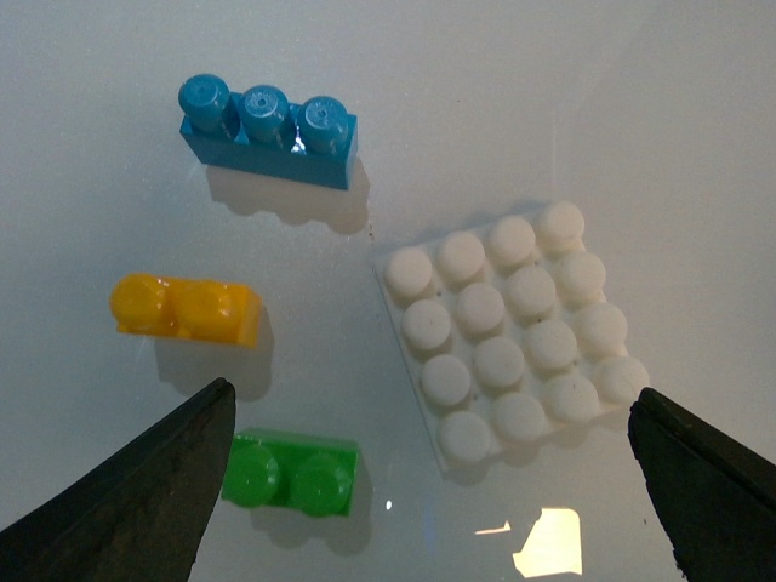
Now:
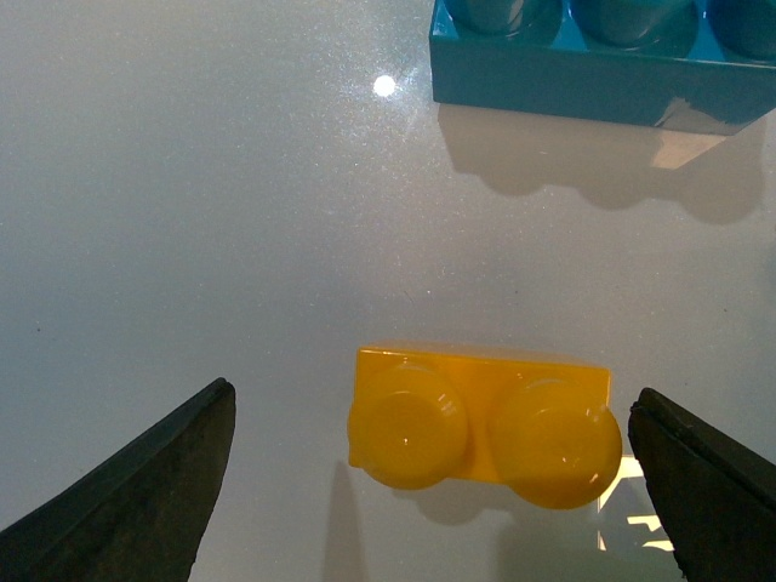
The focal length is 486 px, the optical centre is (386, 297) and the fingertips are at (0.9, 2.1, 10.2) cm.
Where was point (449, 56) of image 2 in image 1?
[193, 142]
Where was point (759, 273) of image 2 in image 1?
[364, 260]
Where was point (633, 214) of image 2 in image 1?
[304, 228]
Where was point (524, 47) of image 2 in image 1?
[223, 140]
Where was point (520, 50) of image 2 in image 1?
[223, 141]
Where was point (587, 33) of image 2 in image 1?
[249, 136]
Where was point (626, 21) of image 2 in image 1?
[264, 132]
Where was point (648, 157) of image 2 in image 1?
[309, 198]
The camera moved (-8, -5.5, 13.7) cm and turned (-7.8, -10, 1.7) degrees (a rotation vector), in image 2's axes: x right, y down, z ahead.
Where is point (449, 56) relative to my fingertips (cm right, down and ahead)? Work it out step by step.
Same point in image 1: (193, 142)
Lens distortion: small
Corrected for the turn = (193, 142) rotated by (7.8, 10, -1.7) degrees = (273, 81)
Shift in x = 273 - 449 = -176 px
Pixels from centre = 273 - 386 = -113 px
Depth = (focal length * move right - pixels from centre * move ahead) / shift = (486 * (-8) - (-113) * 13.7) / (-176) = (-3888 - (-1548.1)) / (-176) = -2339.9 / (-176) = 13.3 cm
Right of the camera = (x - centre x) * depth / focal length = (449 - 386) * 13.3 / 486 = 1.7 cm
Down from the camera = (y - centre y) * depth / focal length = (56 - 297) * 13.3 / 486 = -6.6 cm
From the fingertips = (right, down, depth) - fingertips = (1.7, -6.6, 13.3) - (0.9, 2.1, 10.2) = (0.8, -8.7, 3.1) cm
Between the fingers? no
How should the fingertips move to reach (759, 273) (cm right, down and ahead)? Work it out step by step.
Same point in image 1: (364, 260)
Lens distortion: small
Corrected for the turn = (364, 260) rotated by (7.8, 10, -1.7) degrees = (448, 191)
Shift in x = 448 - 759 = -311 px
Pixels from centre = 448 - 386 = 62 px
Depth = (focal length * move right - pixels from centre * move ahead) / shift = (486 * (-8) - 62 * 13.7) / (-311) = (-3888 - 849.4) / (-311) = -4737.4 / (-311) = 15.2 cm
Right of the camera = (x - centre x) * depth / focal length = (759 - 386) * 15.2 / 486 = 11.7 cm
Down from the camera = (y - centre y) * depth / focal length = (273 - 297) * 15.2 / 486 = -0.8 cm
From the fingertips = (right, down, depth) - fingertips = (11.7, -0.8, 15.2) - (0.9, 2.1, 10.2) = (10.8, -2.9, 5.0) cm
Between the fingers? no
